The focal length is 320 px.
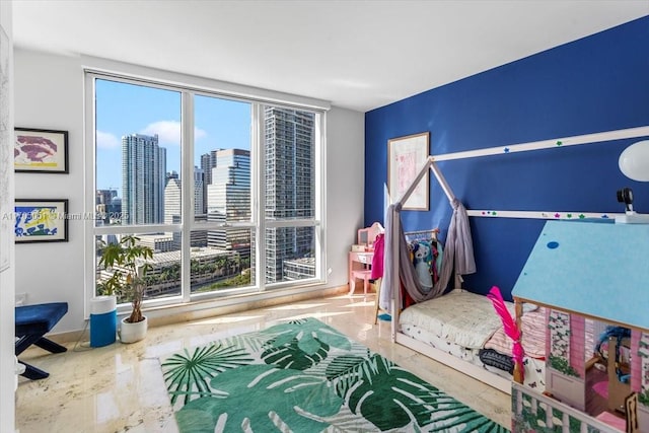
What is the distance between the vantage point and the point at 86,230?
316 centimetres

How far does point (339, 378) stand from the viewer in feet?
7.95

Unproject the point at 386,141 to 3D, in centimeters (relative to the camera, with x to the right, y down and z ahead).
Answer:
(89, -107, 454)

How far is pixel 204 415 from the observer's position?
6.61 feet

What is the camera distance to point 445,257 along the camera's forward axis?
11.2ft

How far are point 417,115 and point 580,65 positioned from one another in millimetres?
1705

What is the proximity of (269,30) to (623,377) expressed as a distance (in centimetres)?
298

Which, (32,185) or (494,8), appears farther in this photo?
(32,185)

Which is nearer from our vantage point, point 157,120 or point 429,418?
point 429,418

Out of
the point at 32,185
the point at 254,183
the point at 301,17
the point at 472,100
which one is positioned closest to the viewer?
the point at 301,17

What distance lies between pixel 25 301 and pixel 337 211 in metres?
3.53

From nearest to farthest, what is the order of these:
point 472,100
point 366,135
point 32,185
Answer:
point 32,185
point 472,100
point 366,135

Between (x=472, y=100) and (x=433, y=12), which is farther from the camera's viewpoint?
(x=472, y=100)

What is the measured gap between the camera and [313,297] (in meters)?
4.50

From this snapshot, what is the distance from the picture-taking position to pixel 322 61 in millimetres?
3129

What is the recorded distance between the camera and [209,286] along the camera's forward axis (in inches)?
154

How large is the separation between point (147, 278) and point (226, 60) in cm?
247

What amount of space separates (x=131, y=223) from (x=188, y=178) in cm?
76

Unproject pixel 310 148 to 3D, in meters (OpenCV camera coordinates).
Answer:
(-0.20, -0.99, 4.64)

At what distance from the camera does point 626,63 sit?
2.44m

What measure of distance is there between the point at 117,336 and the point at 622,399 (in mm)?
3744

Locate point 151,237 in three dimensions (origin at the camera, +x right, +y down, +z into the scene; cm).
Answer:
(-193, 24, 355)

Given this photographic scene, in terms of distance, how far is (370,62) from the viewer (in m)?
3.15
